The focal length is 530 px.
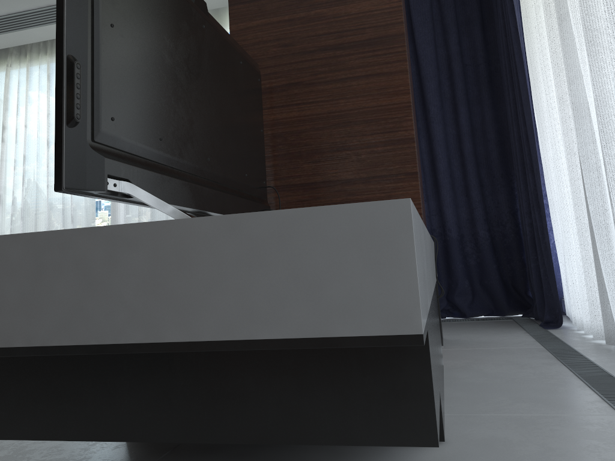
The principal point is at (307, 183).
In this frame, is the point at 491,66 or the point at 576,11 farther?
the point at 491,66

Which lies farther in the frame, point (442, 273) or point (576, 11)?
point (442, 273)

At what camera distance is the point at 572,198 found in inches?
97.5

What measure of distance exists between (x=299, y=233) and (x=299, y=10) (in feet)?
5.97

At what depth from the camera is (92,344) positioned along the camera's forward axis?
84 cm

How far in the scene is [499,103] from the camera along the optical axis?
3.77 meters

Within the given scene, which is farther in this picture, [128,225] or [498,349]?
[498,349]

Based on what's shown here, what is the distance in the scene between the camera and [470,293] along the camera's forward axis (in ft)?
11.8

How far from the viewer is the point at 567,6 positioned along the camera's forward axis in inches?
92.8

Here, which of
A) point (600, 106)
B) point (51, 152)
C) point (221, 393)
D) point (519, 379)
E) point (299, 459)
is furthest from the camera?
point (51, 152)

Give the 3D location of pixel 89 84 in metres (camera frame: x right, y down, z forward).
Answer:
(-0.45, -0.20, 1.09)

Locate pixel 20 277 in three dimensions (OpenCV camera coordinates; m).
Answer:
(-0.48, 0.16, 0.89)

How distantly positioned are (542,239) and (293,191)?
1613mm

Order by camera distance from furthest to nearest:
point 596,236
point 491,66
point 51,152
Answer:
point 51,152, point 491,66, point 596,236

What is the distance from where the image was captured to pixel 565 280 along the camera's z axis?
2917mm

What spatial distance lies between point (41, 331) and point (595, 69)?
77.2 inches

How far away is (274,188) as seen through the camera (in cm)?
209

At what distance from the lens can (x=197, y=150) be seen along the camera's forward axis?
1.53 m

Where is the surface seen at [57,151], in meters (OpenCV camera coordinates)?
(-0.48, -0.06, 1.02)

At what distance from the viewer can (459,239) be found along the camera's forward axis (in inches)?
144

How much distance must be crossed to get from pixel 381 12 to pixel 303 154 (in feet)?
2.30

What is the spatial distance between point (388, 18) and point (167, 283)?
1.79 metres

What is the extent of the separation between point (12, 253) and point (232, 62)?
3.78ft
